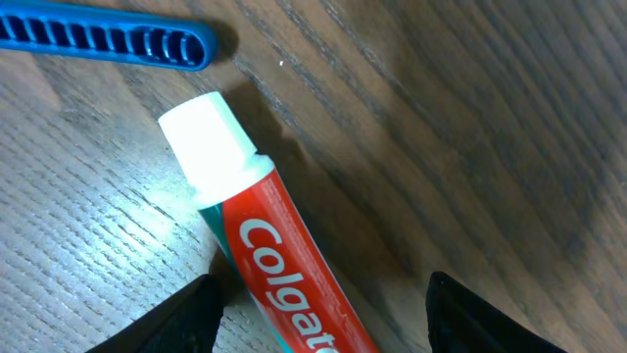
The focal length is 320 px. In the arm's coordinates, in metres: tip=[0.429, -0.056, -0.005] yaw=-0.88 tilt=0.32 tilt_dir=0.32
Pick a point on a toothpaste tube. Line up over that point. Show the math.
Toothpaste tube: at (249, 212)
Going straight down, the gripper lands at: (313, 289)
Offset right in the image ~ -0.016 m
Offset up in the image ~ 0.029 m
Image right, in the arm's axes = (cos(yaw), sin(yaw)) = (cos(-0.88), sin(-0.88)) = (0.637, -0.771)
Image up, in the arm's axes = (-sin(yaw), cos(yaw)) = (0.771, 0.637)
Move = offset right * image right + offset up * image up = -0.016 * (0.637, -0.771) + 0.029 * (0.771, 0.637) = (0.012, 0.031) m
New position = tip + move = (0.429, -0.056) + (0.012, 0.031) = (0.441, -0.025) m
Distance to move = sqrt(0.012**2 + 0.031**2) = 0.033 m
Lined up already (within 0.02 m)? 0.033 >= 0.02, so no
